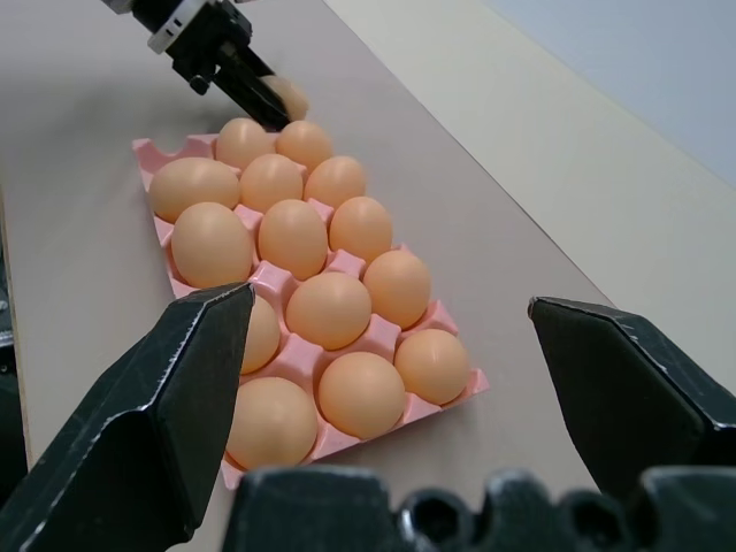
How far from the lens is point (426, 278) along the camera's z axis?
0.26m

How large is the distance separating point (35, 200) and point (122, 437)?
0.28 m

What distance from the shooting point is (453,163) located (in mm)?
429

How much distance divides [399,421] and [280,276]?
0.10m

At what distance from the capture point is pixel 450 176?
0.41 metres

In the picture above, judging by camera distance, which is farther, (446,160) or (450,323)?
(446,160)

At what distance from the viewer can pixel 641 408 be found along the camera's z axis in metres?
0.07

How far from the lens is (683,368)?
0.06 metres

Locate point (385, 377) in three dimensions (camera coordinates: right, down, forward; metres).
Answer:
(0.011, 0.046, 0.206)

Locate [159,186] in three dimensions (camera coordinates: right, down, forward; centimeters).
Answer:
(-11.2, -4.9, 25.1)

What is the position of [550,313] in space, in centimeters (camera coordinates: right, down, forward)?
(3.9, 0.8, 9.5)

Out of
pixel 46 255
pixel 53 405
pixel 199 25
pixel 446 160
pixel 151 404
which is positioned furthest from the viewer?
pixel 446 160

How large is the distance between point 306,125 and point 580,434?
29.3 centimetres

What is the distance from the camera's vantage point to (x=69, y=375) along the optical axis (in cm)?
20.7

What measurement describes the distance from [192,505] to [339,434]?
0.13 m

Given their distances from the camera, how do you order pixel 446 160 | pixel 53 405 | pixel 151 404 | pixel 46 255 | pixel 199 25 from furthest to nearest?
pixel 446 160 > pixel 199 25 > pixel 46 255 > pixel 53 405 > pixel 151 404

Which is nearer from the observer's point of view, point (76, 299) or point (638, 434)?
point (638, 434)

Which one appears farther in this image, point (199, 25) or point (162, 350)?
point (199, 25)

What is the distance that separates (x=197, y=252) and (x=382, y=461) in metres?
0.14

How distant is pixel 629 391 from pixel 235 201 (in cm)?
23.9

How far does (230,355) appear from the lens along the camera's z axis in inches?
3.37

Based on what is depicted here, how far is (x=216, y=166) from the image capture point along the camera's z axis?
0.26 m

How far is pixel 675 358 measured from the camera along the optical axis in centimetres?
6.6
